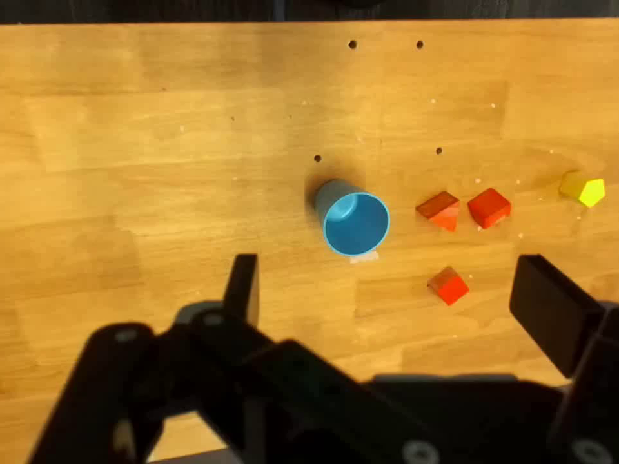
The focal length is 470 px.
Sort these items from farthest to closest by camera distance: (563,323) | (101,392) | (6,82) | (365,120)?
(365,120) > (6,82) > (563,323) > (101,392)

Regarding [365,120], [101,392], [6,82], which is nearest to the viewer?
[101,392]

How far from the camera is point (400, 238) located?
640 mm

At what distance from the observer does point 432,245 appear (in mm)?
657

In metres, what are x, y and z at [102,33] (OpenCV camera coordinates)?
(-0.211, -0.203, 0.482)

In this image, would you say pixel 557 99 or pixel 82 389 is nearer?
pixel 82 389

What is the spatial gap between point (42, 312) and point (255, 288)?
21.49 inches

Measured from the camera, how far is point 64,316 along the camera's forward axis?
586 millimetres

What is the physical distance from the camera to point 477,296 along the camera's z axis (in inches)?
27.67

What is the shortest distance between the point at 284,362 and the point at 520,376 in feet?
2.645

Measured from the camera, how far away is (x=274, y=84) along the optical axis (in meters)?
0.536

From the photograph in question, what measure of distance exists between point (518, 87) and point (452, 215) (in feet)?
0.588

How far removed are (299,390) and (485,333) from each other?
71.7 cm

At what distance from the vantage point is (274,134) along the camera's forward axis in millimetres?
556

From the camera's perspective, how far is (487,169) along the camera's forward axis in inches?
24.89

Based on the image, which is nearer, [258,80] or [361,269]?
[258,80]

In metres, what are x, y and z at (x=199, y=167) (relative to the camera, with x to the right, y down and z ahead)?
(-0.128, -0.076, 0.551)

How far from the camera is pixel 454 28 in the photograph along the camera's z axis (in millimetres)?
556

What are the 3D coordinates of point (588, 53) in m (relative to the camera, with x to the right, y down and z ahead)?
(0.352, -0.226, 0.602)

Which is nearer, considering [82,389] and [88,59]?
[82,389]

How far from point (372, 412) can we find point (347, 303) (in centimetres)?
59.0

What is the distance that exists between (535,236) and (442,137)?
21.7cm

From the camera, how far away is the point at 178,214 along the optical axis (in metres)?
0.567
